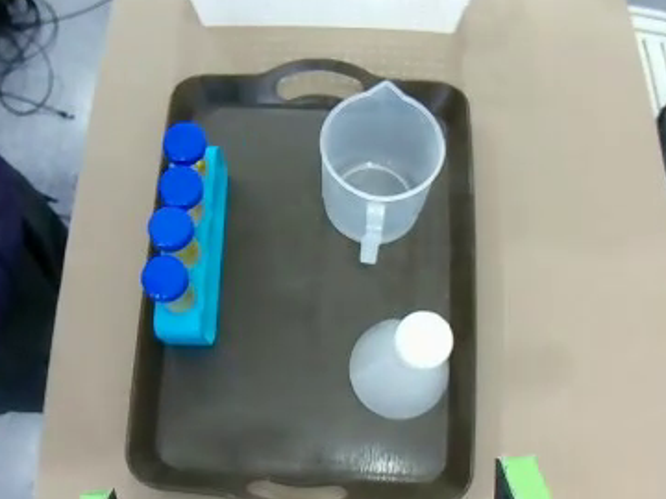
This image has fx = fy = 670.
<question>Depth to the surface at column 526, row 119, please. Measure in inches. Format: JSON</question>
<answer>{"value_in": 26.0}</answer>
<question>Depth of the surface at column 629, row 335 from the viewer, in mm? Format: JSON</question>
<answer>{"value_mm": 590}</answer>
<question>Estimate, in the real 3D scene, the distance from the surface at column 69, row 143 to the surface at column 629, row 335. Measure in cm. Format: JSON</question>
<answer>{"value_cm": 149.8}</answer>
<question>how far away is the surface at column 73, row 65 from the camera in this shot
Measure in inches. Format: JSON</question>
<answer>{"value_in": 68.9}</answer>
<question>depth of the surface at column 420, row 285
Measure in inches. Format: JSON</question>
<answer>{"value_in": 23.5}</answer>
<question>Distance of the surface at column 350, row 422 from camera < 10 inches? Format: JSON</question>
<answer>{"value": false}</answer>
